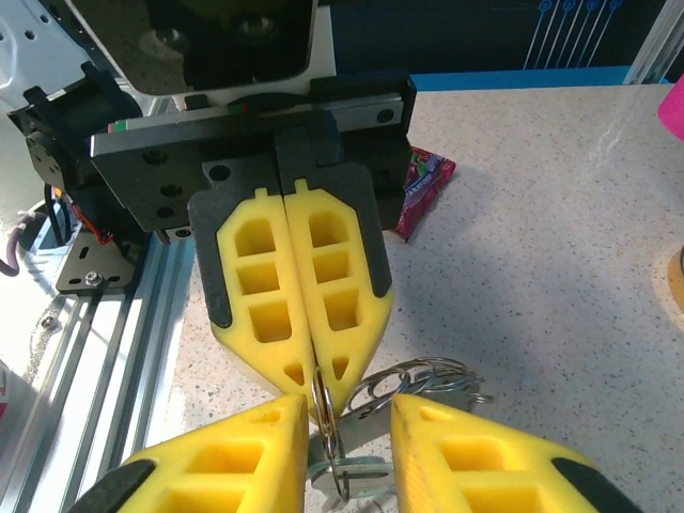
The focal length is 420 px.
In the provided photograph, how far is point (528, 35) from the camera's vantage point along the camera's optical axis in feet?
2.13

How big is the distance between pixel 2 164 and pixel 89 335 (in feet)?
1.03

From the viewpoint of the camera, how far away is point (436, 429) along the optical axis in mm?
73

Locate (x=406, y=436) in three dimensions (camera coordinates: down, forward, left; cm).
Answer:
(3.1, 7.3, -1.1)

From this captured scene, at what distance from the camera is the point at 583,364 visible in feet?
1.12

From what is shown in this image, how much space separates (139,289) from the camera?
389 mm

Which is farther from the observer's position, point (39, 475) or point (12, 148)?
point (12, 148)

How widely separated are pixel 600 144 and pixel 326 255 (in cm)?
56.2

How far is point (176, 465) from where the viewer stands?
0.06 metres

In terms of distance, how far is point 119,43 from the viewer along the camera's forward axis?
0.279 ft

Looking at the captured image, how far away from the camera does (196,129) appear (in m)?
0.12

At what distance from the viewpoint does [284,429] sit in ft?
0.24

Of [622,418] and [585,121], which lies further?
[585,121]

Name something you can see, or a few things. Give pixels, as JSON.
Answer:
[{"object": "held ring", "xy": [327, 412]}]

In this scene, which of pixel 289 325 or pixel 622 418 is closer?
pixel 289 325

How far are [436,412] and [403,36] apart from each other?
0.67 m

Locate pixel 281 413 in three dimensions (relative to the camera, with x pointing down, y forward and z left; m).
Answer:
(0.030, 0.081, 0.012)

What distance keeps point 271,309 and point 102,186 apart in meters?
0.33
